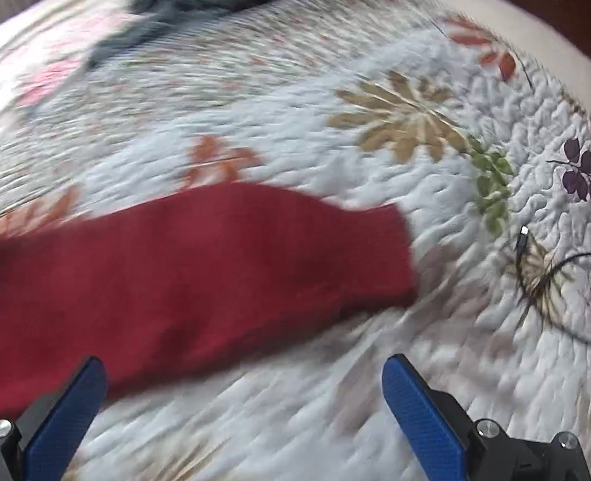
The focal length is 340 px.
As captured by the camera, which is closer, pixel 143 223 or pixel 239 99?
pixel 143 223

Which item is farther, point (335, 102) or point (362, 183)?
point (335, 102)

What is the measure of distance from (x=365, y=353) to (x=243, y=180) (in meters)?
0.156

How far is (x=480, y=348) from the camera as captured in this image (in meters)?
0.210

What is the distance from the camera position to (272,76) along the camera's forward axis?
337 mm

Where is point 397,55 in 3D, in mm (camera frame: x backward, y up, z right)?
(-341, 217, 127)

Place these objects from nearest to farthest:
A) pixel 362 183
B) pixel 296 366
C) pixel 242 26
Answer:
1. pixel 296 366
2. pixel 362 183
3. pixel 242 26

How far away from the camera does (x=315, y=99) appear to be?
318mm

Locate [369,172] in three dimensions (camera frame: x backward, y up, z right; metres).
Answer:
(-0.273, 0.057, 0.062)

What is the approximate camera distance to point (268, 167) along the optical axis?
269 millimetres

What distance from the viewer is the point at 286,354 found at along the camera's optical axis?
19.8cm

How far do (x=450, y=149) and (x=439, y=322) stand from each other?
160 millimetres

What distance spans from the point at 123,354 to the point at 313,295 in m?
0.130

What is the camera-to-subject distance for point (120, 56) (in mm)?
340

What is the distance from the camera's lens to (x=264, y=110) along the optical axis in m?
0.306

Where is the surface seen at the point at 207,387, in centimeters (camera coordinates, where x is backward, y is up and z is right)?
(-18.7, -9.0, -5.2)

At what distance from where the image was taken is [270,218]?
0.228 meters

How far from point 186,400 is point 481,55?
0.449m

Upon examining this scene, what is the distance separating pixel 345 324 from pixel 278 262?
0.059 meters

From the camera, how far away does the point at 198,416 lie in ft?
0.581

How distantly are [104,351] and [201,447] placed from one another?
0.091 meters

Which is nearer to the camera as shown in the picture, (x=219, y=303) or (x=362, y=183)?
(x=219, y=303)

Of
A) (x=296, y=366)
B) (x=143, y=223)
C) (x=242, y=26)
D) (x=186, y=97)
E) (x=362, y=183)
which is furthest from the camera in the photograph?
(x=242, y=26)
